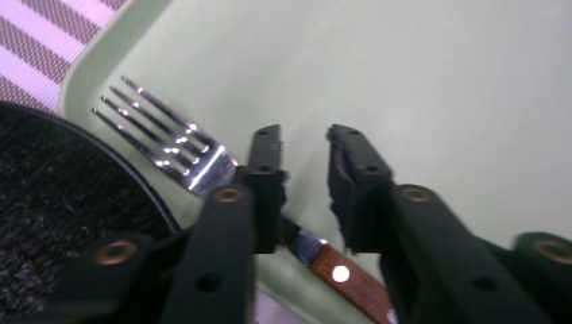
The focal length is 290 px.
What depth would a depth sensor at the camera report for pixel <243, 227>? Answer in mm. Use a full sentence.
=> Looking through the camera, pixel <243, 227> is about 63mm away.
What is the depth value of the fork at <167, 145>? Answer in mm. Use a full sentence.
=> Judging by eye, the fork at <167, 145> is 130mm from the camera.
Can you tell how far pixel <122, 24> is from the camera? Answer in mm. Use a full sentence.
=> From the viewpoint of this photo, pixel <122, 24> is 130mm away.
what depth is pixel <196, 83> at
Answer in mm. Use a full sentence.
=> The distance from the camera to pixel <196, 83> is 135mm.
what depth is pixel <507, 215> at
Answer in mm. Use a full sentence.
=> Along the camera's viewing axis, pixel <507, 215> is 131mm out.
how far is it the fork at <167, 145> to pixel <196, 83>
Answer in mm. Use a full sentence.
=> The straight-line distance between the fork at <167, 145> and pixel <196, 83> is 32mm.
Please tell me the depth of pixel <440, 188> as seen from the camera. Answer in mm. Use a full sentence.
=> From the viewpoint of this photo, pixel <440, 188> is 132mm away.
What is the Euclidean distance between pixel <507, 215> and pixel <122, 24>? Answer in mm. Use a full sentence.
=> The straight-line distance between pixel <507, 215> and pixel <122, 24> is 194mm.
